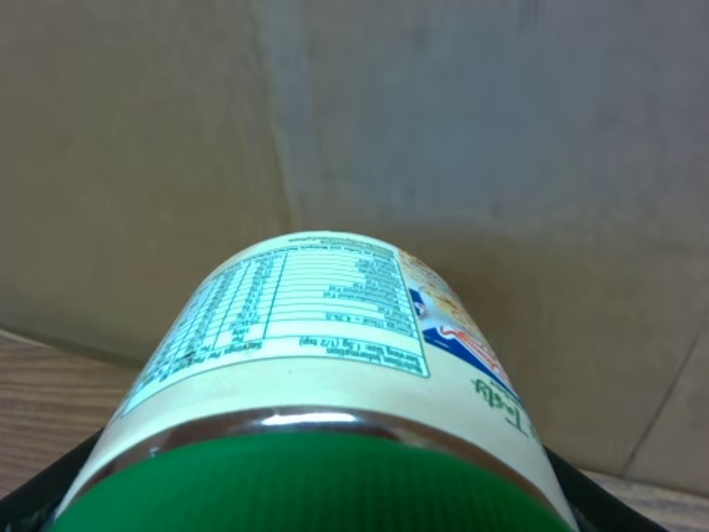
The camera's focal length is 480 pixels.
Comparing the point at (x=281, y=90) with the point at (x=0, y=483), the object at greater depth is the point at (x=0, y=483).
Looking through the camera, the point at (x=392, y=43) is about 12.8 cm away.
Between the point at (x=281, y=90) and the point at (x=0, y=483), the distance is 25.5 cm.
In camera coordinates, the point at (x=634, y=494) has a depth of 21.5 cm.
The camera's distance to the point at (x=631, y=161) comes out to 13.1 cm.
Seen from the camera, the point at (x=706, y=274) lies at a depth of 14.5 cm.
